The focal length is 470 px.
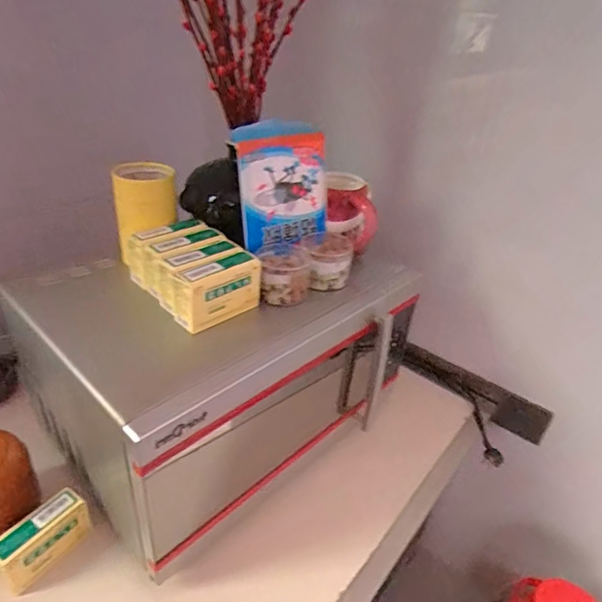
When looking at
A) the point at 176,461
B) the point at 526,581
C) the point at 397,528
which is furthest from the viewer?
the point at 526,581

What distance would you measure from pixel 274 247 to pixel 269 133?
0.514 ft

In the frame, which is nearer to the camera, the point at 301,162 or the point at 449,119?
the point at 301,162

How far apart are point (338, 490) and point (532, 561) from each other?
2.190ft

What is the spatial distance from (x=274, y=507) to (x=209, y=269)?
369mm

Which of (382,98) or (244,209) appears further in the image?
(382,98)

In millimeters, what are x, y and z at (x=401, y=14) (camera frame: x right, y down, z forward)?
(166, -474, 777)

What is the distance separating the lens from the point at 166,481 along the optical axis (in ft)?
2.437

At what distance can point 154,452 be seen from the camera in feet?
1.494

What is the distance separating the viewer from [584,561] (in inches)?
40.39

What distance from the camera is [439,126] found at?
95.4 cm

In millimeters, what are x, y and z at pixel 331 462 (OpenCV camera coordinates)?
(49, 261, 756)

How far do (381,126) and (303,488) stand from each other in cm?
69.0

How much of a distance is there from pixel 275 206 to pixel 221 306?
173mm

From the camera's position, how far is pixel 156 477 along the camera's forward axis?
73.2 cm

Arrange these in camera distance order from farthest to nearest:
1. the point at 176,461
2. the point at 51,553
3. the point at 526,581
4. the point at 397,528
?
the point at 526,581 > the point at 176,461 > the point at 397,528 > the point at 51,553

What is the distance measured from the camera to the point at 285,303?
0.634 meters

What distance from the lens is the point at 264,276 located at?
0.611 m

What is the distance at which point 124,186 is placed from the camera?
623 mm

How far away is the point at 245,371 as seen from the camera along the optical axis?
523mm

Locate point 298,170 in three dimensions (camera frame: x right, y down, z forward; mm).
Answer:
(-3, -184, 662)

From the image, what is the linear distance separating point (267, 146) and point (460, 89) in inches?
20.08

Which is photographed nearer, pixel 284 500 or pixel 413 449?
pixel 284 500
